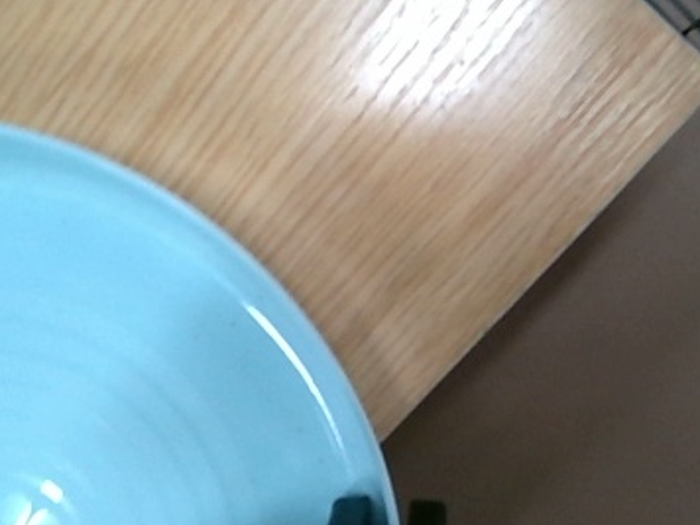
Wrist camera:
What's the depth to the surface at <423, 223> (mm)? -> 147 mm.
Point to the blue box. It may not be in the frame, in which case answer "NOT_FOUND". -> NOT_FOUND
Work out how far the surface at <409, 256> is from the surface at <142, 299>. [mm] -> 53 mm.
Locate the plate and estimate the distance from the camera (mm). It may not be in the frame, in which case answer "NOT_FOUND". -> <8, 447>, 166 mm
